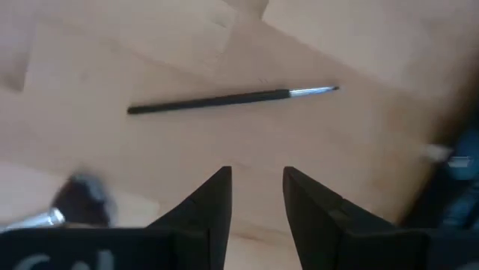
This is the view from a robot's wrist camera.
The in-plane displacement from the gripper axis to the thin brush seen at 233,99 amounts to 14 mm to the left and 22 mm up.
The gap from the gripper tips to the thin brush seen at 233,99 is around 63 mm.
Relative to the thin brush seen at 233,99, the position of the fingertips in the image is lower.
